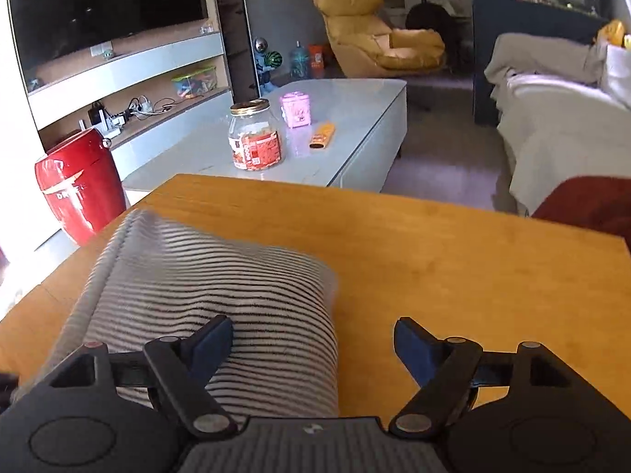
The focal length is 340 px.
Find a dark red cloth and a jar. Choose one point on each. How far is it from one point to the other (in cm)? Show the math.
Dark red cloth: pixel (583, 203), depth ≈ 42.3 cm
Jar: pixel (254, 124), depth ≈ 68.2 cm
Gap in the image plane ≈ 58.7 cm
Depth gap = 68.2 − 42.3 = 25.9 cm
Distance = √(gap in the image plane² + depth gap²) = √(58.7² + 25.9²) = 64.2 cm
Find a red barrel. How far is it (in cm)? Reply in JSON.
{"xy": [78, 178], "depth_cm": 77.0}
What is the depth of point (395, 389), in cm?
18.2
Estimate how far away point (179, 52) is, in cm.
208.8
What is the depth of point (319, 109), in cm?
107.9
